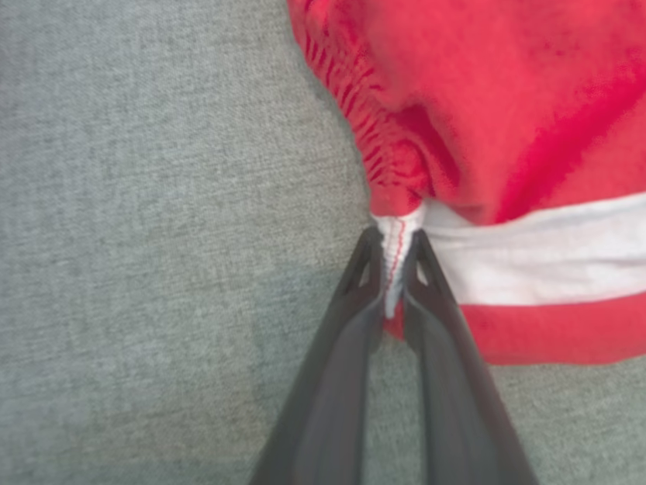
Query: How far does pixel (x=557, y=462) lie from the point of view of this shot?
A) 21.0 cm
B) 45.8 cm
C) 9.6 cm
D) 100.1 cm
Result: C
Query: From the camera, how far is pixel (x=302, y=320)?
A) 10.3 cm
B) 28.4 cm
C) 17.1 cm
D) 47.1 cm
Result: A
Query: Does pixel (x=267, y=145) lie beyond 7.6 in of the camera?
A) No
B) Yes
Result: A
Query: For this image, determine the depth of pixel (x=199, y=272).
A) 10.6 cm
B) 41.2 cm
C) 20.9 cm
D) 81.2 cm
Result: A
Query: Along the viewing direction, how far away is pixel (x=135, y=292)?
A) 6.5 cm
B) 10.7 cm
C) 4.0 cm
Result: B
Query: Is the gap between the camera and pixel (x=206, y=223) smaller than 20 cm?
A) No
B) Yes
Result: B
